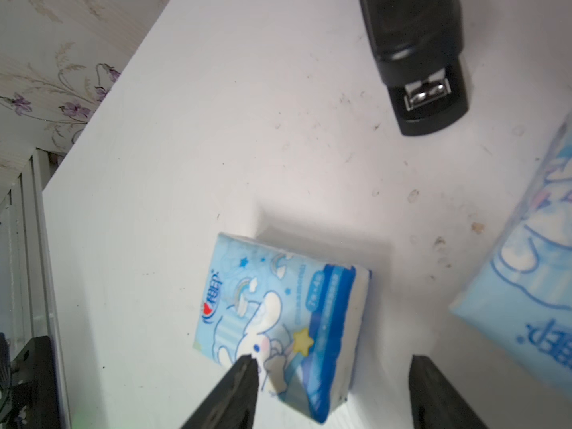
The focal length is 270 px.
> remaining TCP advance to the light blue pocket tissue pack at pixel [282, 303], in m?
Roughly 0.015 m ahead of the tips.
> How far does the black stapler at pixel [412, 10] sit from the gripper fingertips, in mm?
I'd put it at 113 mm.
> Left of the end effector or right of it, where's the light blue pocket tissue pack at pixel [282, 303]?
Hmm, left.
